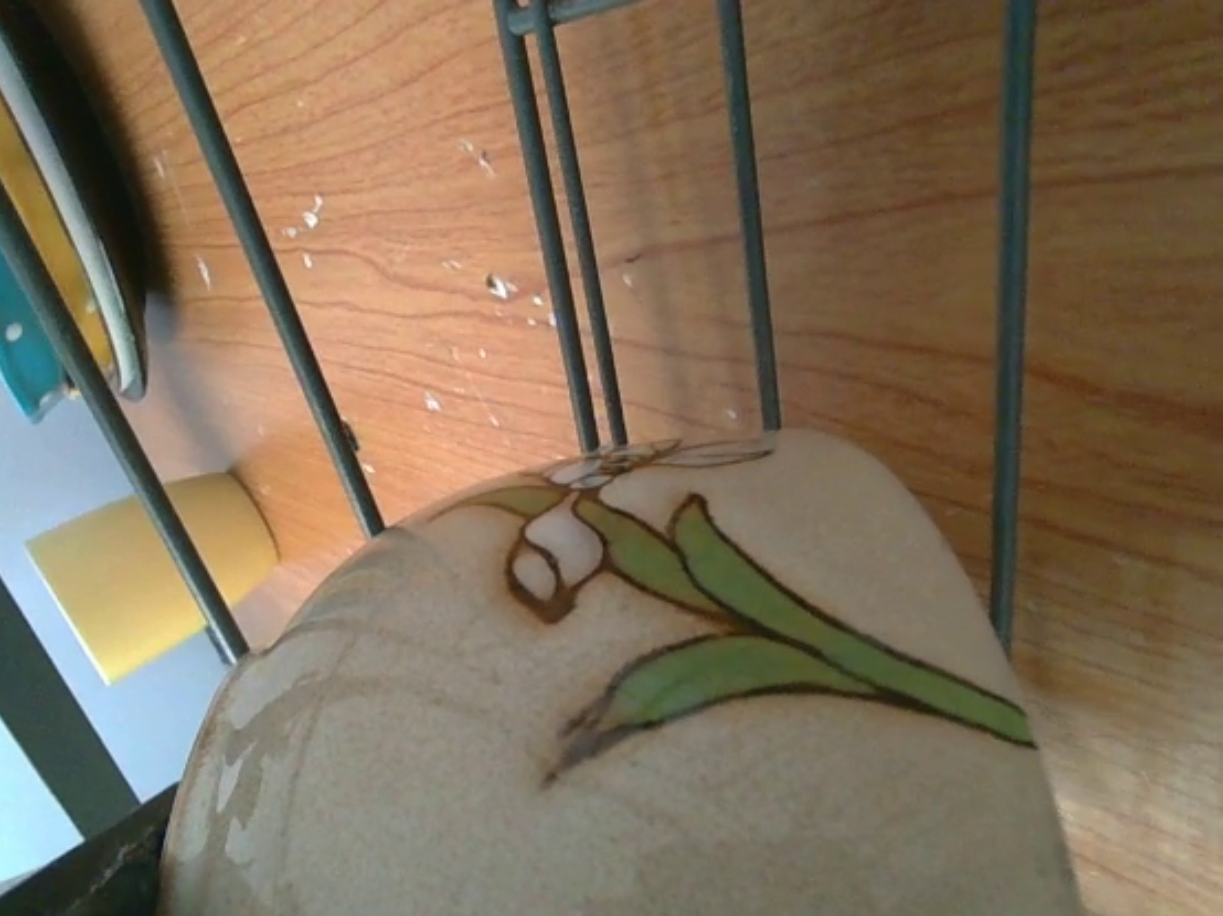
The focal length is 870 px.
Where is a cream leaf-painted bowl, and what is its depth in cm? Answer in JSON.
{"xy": [641, 755], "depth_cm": 6.2}
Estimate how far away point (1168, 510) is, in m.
0.10
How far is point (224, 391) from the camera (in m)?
0.39
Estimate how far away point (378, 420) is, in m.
0.26
